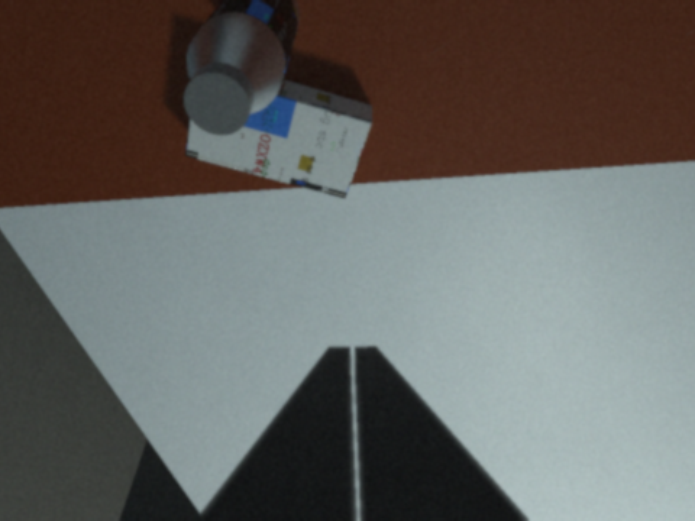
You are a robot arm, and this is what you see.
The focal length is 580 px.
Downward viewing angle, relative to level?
52 degrees.
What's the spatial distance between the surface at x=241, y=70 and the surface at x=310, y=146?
13.4 cm.
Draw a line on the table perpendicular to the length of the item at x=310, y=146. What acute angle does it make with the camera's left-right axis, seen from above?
75 degrees.
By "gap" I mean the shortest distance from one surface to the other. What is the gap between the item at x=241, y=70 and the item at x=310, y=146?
1.3 cm.
